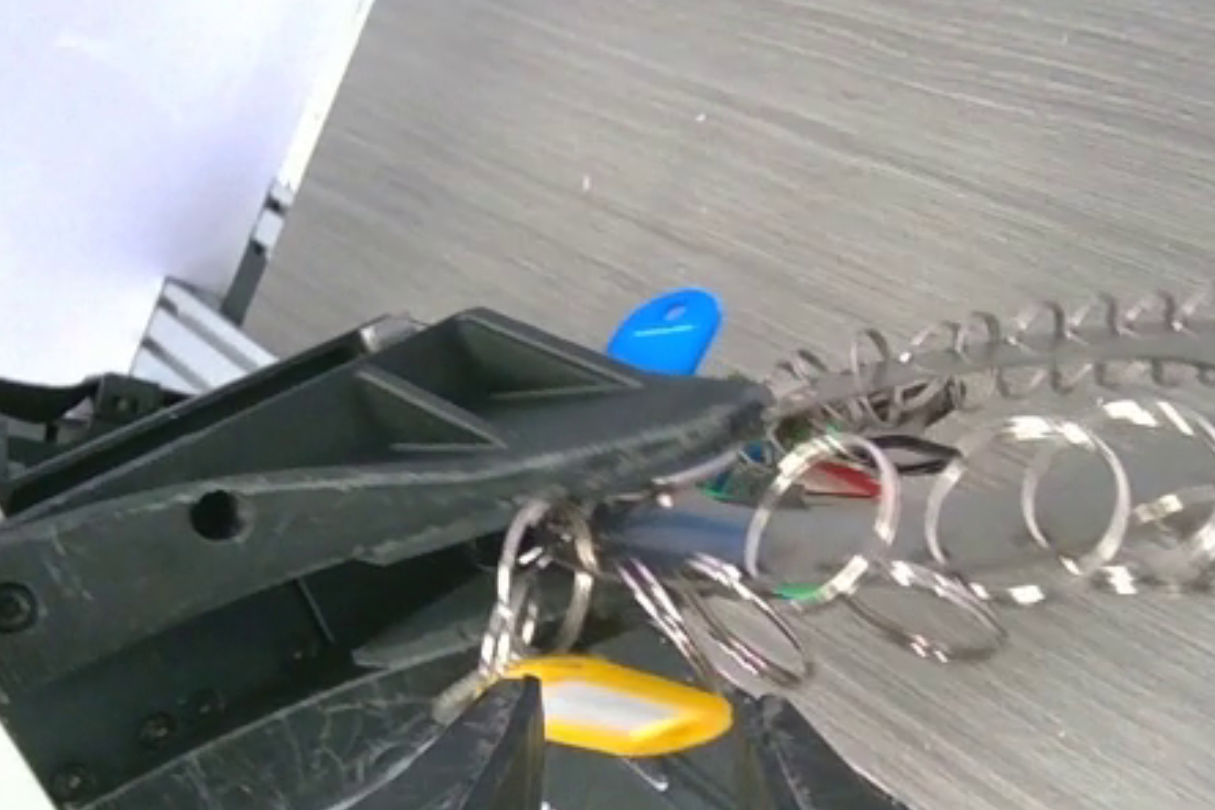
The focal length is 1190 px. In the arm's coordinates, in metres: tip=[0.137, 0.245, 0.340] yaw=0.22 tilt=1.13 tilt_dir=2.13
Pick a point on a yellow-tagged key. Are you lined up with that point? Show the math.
Yellow-tagged key: at (619, 712)
Going straight down, the gripper lands at: (1174, 740)
Error right in the picture ≈ -0.019 m
Error up in the picture ≈ 0.001 m
Picture right, in the arm's axes = (cos(yaw), sin(yaw)) = (cos(0.22), sin(0.22)) = (0.976, 0.218)
Picture up, in the arm's axes = (-sin(yaw), cos(yaw)) = (-0.218, 0.976)
Move = error right × picture right + error up × picture up = -0.019 × (0.976, 0.218) + 0.001 × (-0.218, 0.976) = (-0.019, -0.003) m
New position = tip + move = (0.137, 0.245) + (-0.019, -0.003) = (0.118, 0.242) m
Distance to move = √((-0.019)² + (-0.003)²) = 0.019 m
Lined up (within 0.02 m)? 0.019 < 0.02, so yes
